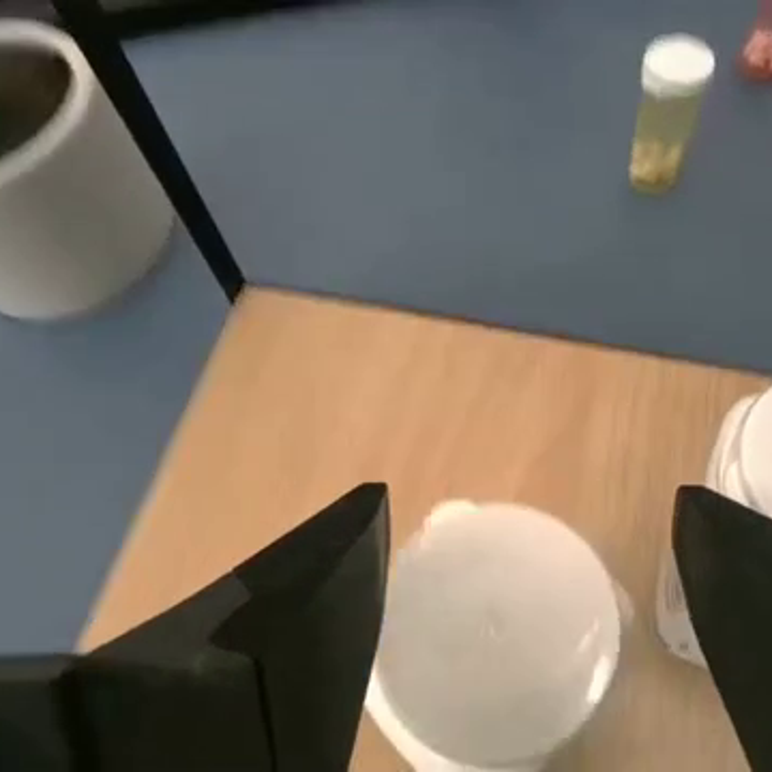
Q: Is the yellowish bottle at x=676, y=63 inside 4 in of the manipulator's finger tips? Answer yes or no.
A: No
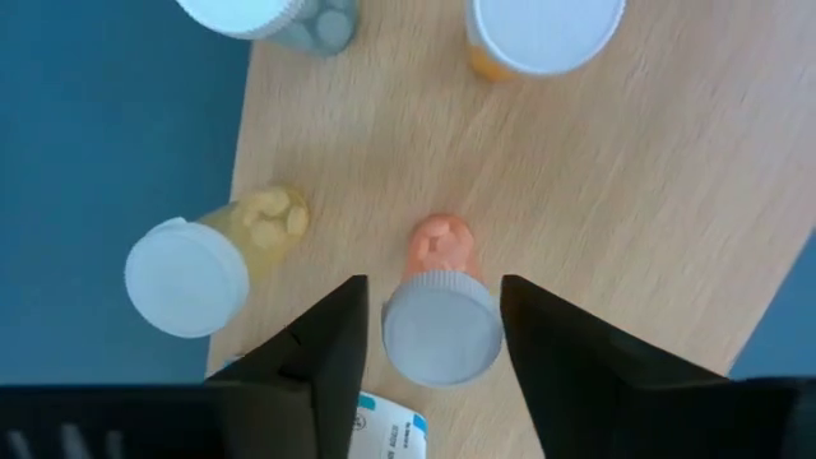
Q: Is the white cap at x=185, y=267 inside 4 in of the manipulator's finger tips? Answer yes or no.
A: Yes
